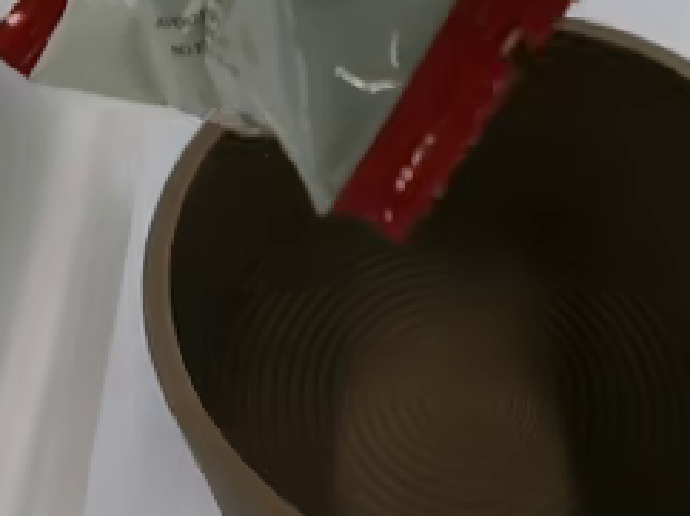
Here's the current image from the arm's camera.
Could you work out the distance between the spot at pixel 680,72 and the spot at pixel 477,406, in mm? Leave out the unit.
120

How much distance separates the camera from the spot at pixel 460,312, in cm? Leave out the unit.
29.8

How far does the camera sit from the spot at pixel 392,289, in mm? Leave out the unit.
293

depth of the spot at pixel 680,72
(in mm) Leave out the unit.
240

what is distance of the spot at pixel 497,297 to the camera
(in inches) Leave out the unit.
11.7

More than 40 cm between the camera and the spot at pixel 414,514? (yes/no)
no

